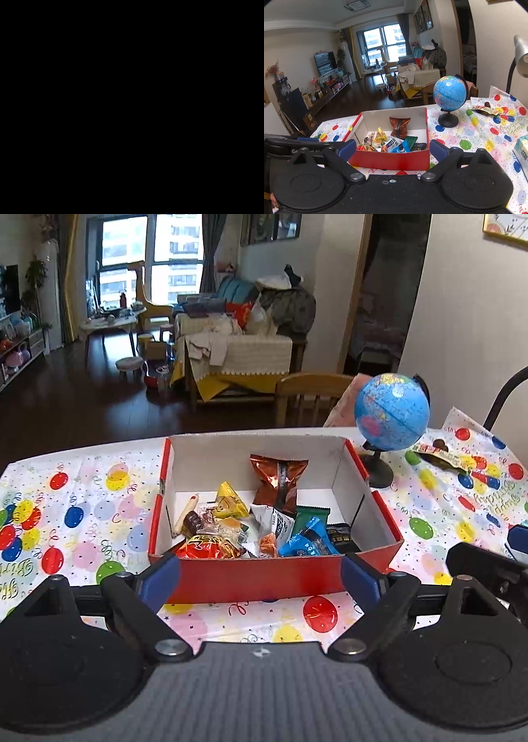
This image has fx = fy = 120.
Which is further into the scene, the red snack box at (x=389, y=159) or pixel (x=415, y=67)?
pixel (x=415, y=67)
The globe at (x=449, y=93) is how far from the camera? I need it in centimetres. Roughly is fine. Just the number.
41
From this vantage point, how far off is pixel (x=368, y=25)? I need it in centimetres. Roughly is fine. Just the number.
398
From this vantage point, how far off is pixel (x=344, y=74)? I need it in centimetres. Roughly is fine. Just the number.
419
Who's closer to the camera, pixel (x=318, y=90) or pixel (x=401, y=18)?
pixel (x=318, y=90)
